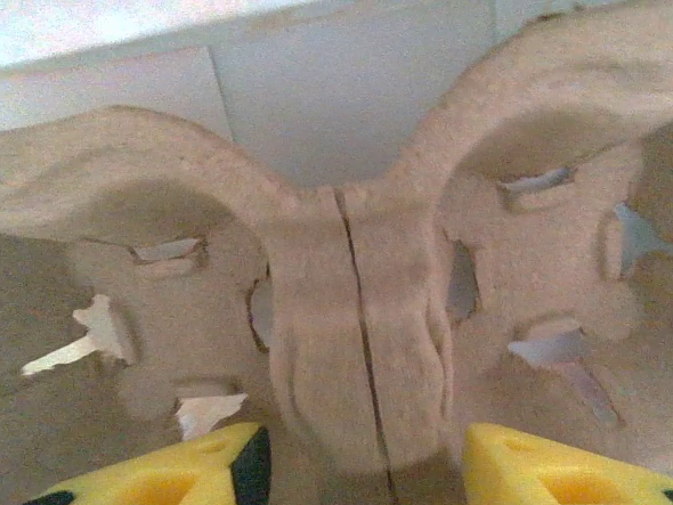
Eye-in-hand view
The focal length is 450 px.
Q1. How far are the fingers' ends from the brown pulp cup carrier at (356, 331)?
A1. 0.03 m

